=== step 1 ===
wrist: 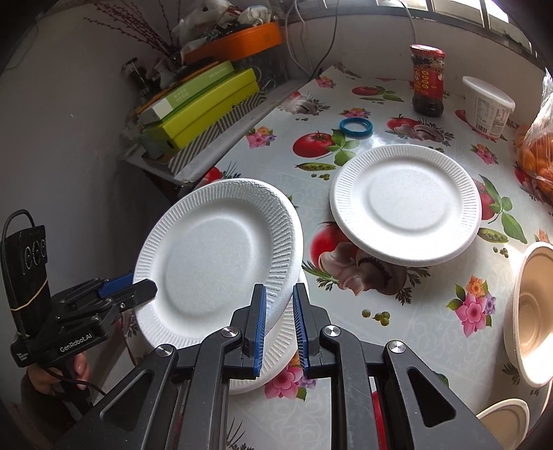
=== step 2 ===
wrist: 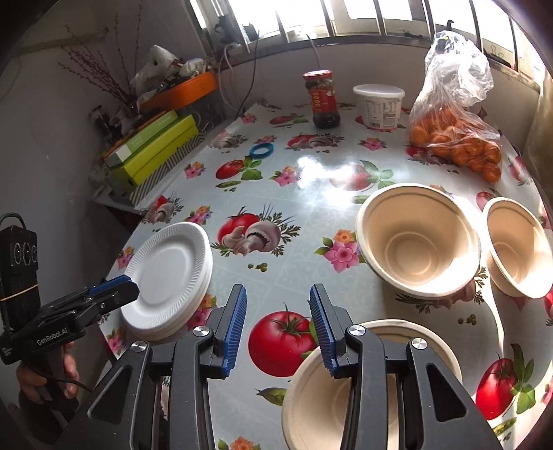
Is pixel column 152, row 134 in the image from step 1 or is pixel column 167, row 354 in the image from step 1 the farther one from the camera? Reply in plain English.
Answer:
Pixel column 152, row 134 in the image from step 1 is the farther one.
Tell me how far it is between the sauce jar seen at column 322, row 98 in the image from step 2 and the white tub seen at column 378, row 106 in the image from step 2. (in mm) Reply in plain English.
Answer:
Just about 124 mm.
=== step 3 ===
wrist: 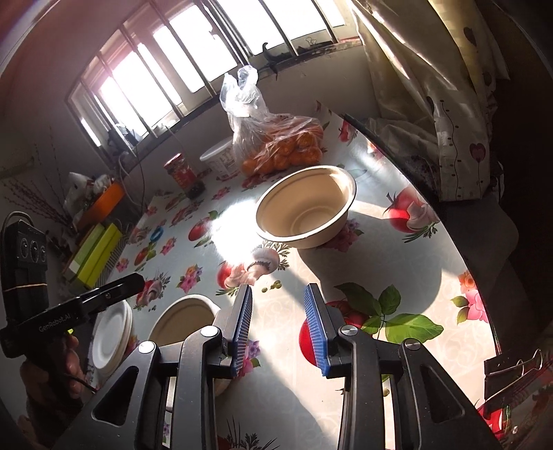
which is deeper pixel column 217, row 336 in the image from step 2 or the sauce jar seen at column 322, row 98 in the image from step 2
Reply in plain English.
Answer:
The sauce jar seen at column 322, row 98 in the image from step 2 lies farther out.
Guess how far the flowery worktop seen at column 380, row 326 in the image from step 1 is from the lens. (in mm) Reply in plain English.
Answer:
Roughly 151 mm.
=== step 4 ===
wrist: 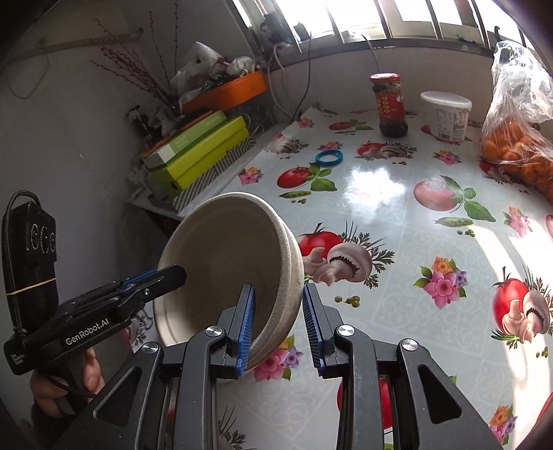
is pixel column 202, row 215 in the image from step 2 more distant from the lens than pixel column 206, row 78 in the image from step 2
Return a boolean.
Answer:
False
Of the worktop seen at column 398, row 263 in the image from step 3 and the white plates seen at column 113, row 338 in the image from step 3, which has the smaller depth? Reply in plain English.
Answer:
Pretty sure it's the worktop.
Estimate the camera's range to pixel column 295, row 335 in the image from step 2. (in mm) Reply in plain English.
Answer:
About 188 mm from the camera.
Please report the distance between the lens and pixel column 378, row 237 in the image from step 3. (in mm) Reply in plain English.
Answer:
Approximately 221 mm.
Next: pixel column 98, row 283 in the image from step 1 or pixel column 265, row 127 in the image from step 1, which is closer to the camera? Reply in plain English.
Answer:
The nearer one is pixel column 98, row 283 in the image from step 1.
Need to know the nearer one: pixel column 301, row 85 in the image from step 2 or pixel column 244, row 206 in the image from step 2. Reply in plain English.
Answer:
Pixel column 244, row 206 in the image from step 2.
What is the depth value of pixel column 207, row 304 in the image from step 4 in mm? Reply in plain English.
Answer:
About 172 mm.
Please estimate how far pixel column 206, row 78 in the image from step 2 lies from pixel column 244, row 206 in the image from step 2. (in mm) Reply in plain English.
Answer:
About 556 mm apart.
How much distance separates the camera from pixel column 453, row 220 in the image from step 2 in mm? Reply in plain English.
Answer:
Depth: 165 mm.
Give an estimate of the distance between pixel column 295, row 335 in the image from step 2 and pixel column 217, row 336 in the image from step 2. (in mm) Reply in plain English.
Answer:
roughly 133 mm
